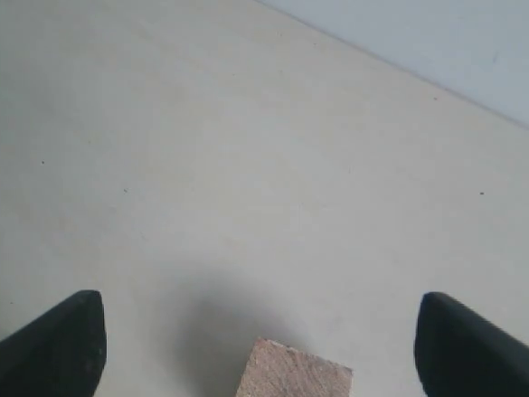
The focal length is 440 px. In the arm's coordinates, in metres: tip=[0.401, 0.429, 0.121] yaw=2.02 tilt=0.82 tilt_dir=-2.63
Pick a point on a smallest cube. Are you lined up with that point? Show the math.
Smallest cube: at (292, 392)
Where the gripper would land, going straight down: (272, 366)
Error right in the picture ~ 0.009 m
Error up in the picture ~ -0.012 m
Picture right, in the arm's axes = (cos(yaw), sin(yaw)) = (cos(2.02), sin(2.02)) = (-0.434, 0.901)
Picture up, in the arm's axes = (-sin(yaw), cos(yaw)) = (-0.901, -0.434)
Move = error right * picture right + error up * picture up = 0.009 * (-0.434, 0.901) + (-0.012) * (-0.901, -0.434) = (0.007, 0.013) m
New position = tip + move = (0.401, 0.429) + (0.007, 0.013) = (0.408, 0.442) m
Distance to move = sqrt(0.007**2 + 0.013**2) = 0.015 m
Lined up (within 0.02 m)? 0.015 < 0.02, so yes
